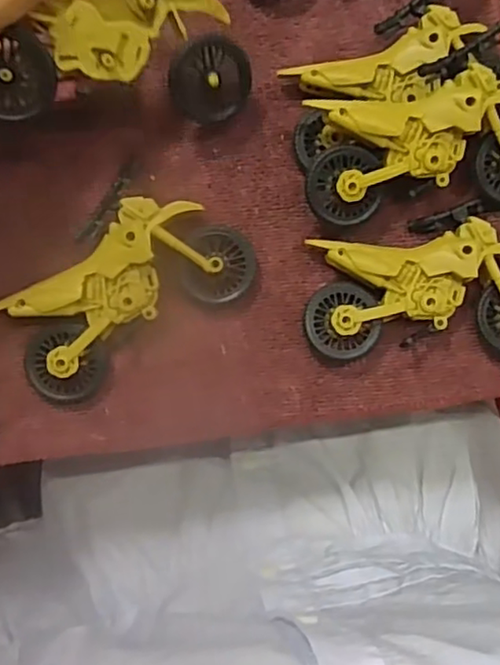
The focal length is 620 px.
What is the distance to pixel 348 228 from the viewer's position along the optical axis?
30.9cm

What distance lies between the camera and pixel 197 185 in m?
0.307

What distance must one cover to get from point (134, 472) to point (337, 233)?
212 millimetres

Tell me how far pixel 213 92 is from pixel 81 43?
0.059m

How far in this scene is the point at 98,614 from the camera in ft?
1.213

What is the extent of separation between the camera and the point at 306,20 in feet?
1.015

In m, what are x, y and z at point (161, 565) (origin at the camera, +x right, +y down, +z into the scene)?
(-0.051, 0.134, 0.368)

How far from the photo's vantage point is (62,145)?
30.8 centimetres

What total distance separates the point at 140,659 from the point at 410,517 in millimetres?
191

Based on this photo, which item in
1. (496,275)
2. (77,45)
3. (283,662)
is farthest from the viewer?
(496,275)

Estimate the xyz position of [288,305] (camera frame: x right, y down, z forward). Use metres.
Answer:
(0.020, -0.014, 0.308)

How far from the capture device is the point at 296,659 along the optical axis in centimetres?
22.6

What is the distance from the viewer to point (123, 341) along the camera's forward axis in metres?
0.304

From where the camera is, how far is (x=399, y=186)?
0.303 metres

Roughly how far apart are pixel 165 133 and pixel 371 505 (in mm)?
241

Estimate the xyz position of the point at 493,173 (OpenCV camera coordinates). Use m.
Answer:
(0.121, -0.079, 0.300)

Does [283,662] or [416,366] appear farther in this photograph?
[416,366]

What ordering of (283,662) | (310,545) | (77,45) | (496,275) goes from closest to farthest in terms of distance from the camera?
(283,662)
(77,45)
(496,275)
(310,545)

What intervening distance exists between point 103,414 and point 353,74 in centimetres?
20.3

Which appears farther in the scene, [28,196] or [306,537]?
[306,537]

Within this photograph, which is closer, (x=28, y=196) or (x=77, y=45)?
(x=77, y=45)

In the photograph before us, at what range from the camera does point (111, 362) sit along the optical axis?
0.304 m

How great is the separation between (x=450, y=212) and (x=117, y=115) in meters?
0.171
